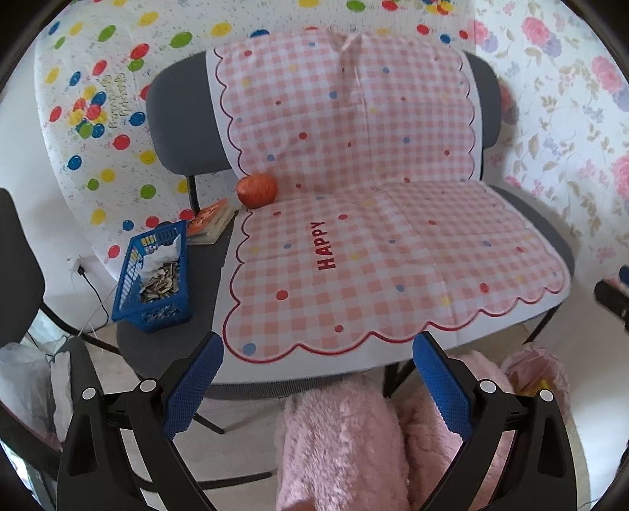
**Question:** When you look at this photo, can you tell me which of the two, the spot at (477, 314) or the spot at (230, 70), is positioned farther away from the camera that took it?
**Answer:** the spot at (230, 70)

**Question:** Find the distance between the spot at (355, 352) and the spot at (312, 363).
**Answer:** 4.5 cm

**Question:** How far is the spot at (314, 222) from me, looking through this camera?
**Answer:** 39.3 cm

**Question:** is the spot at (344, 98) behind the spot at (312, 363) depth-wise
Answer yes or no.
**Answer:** yes

